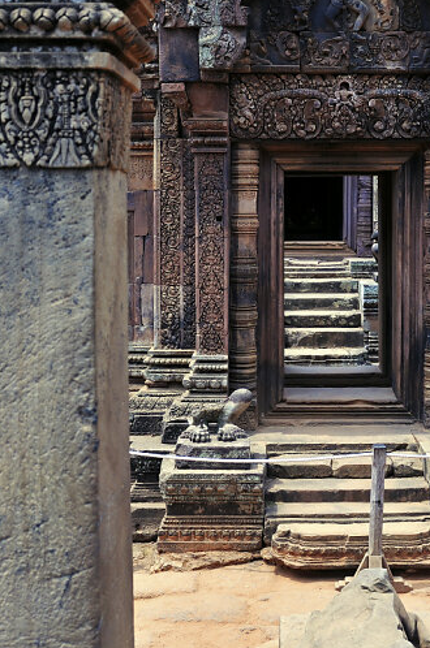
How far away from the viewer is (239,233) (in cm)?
870

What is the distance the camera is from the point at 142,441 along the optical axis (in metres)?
8.71

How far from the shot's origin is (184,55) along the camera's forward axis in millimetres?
8165

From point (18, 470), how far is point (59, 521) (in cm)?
15

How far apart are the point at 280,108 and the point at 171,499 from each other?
3.74 m

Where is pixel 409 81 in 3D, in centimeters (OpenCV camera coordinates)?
(190, -237, 829)

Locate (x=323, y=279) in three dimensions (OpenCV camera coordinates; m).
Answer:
(1.78, -0.74, 14.35)

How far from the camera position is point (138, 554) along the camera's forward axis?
8034 mm

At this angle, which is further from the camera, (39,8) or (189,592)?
(189,592)

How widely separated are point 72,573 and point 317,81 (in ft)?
22.7

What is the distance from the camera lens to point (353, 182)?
1715 cm

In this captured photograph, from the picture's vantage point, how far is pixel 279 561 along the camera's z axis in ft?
24.9

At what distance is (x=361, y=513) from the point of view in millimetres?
7838

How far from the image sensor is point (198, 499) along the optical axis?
25.8ft

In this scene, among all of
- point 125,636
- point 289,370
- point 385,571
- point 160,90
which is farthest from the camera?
point 289,370

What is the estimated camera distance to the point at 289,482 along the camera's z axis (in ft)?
27.0

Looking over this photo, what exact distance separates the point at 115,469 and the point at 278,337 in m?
6.86

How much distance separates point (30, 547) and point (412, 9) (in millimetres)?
7315

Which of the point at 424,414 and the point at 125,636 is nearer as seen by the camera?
the point at 125,636

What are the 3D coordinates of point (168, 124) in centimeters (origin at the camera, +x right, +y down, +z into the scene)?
(-48, -204, 890)

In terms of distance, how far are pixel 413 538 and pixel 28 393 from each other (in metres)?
5.90

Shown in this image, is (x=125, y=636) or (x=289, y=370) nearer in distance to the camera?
(x=125, y=636)

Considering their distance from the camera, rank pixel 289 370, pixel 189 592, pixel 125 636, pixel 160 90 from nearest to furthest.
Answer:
pixel 125 636
pixel 189 592
pixel 160 90
pixel 289 370
